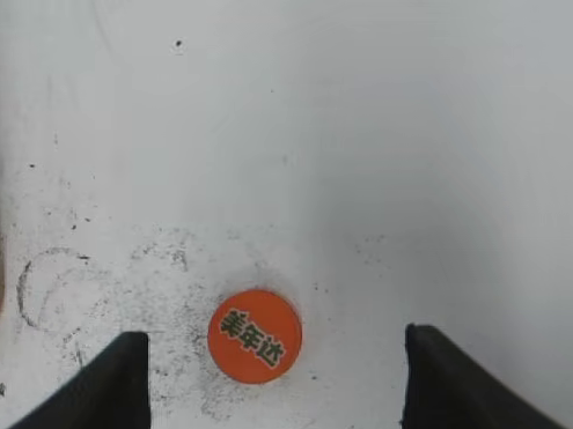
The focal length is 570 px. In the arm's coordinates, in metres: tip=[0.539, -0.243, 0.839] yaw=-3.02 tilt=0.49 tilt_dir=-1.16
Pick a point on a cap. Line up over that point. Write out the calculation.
Cap: pixel (255, 335)
Spot straight below the gripper: (301, 345)
Gap right in the image ~ -0.014 m
Gap up in the image ~ 0.004 m
Image right, in the arm's axes = (cos(yaw), sin(yaw)) = (cos(-3.02), sin(-3.02)) = (-0.993, -0.121)
Image up, in the arm's axes = (-sin(yaw), cos(yaw)) = (0.121, -0.993)
Move = gap right * image right + gap up * image up = -0.014 * (-0.993, -0.121) + 0.004 * (0.121, -0.993) = (0.014, -0.002) m
Goal = tip + move = (0.539, -0.243) + (0.014, -0.002) = (0.553, -0.245) m
Distance to move = sqrt(0.014**2 + (-0.002)**2) = 0.014 m
Already lined up (within 0.02 m)? 0.014 < 0.02, so yes
